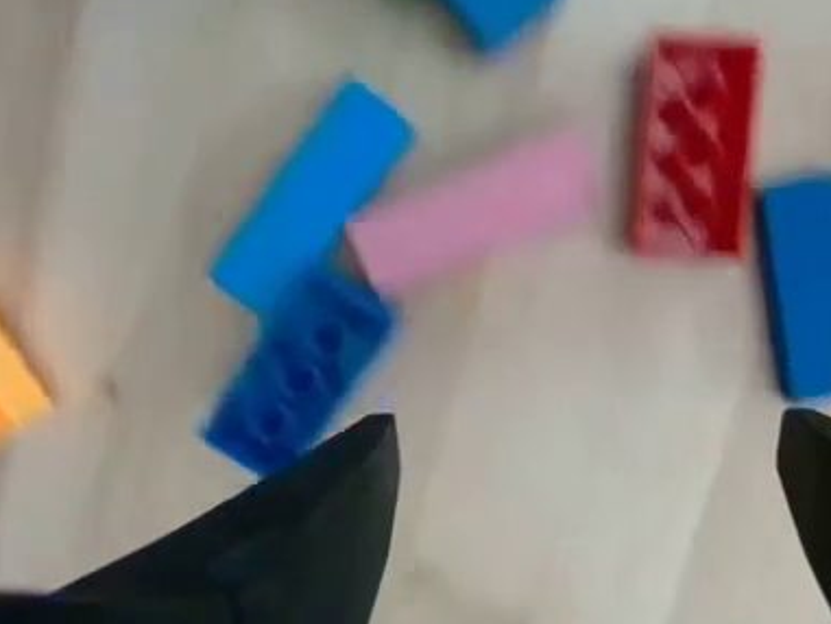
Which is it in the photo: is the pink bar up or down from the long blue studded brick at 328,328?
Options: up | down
up

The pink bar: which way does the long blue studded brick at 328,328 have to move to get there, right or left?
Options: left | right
right

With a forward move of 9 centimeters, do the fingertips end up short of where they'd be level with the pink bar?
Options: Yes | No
Yes

